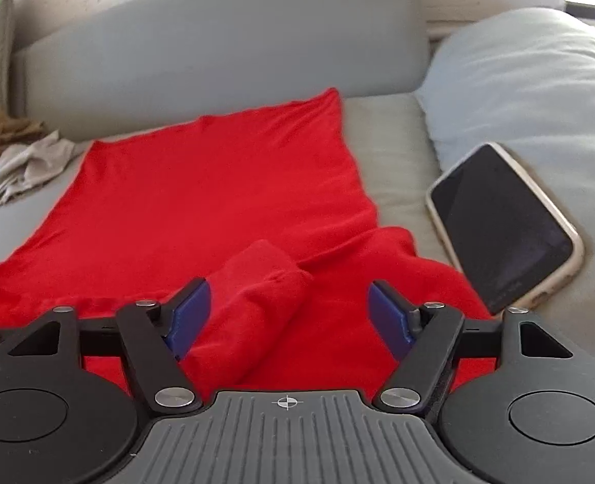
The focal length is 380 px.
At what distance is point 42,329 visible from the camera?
7.7cm

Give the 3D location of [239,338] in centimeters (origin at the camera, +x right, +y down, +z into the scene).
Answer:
(-2.9, 4.9, 18.9)

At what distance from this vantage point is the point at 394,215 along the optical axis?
31.0cm

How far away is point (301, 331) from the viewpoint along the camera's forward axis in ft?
0.67

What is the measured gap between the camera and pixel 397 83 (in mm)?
530

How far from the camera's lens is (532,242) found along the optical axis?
20.8 cm

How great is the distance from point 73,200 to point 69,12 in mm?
612

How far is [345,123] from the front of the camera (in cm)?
46.0

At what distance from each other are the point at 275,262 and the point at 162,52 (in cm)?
54.3

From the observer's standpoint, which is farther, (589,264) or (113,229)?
(113,229)

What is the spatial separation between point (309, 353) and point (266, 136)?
0.33m

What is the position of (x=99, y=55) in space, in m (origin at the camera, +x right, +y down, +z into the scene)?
(-0.396, -0.359, 0.617)

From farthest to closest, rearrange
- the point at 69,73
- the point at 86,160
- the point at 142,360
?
the point at 69,73 > the point at 86,160 > the point at 142,360

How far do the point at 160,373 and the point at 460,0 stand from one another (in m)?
0.78

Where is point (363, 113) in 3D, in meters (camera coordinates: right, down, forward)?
(0.088, -0.169, 0.480)

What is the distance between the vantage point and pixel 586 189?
0.20 m

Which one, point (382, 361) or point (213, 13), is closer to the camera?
point (382, 361)

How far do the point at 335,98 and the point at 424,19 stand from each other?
219 millimetres

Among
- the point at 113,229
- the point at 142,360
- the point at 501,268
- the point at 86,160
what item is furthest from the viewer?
the point at 86,160

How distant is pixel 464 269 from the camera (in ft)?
0.80

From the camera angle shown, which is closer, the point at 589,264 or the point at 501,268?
the point at 589,264

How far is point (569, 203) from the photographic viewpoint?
0.679 feet

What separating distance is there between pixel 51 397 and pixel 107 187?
0.44 metres
